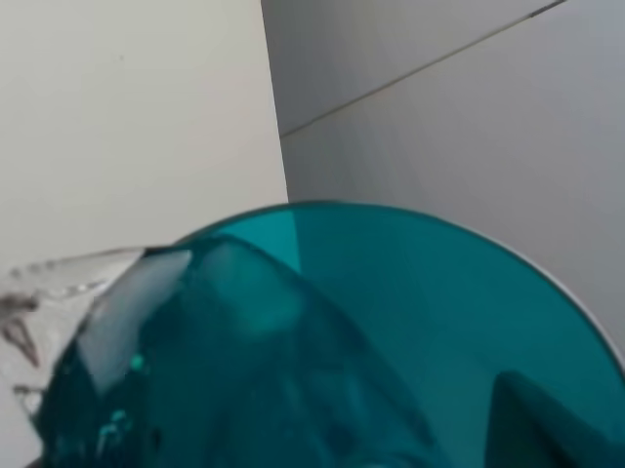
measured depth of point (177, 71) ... 0.407 m
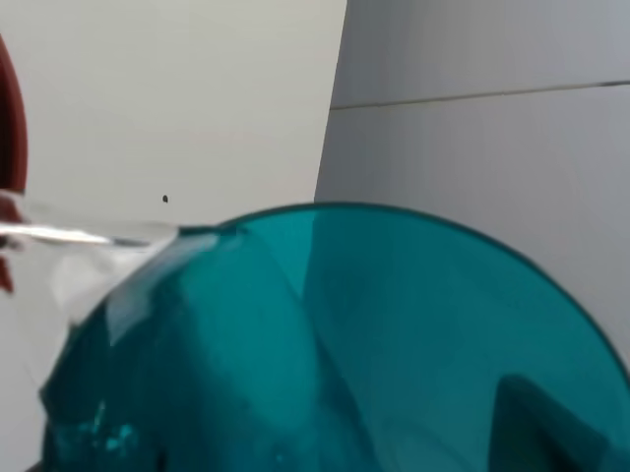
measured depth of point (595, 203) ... 0.477 m
